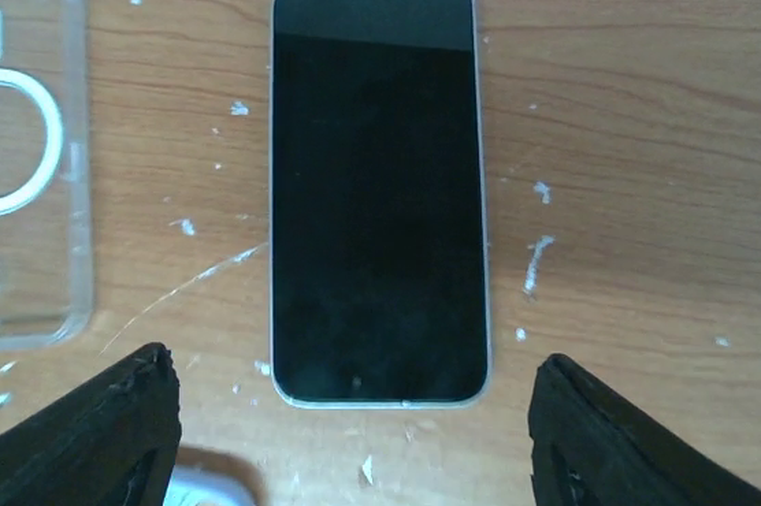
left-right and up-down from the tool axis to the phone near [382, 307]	1 centimetre to the right / 4 centimetres down
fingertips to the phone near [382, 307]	8 centimetres
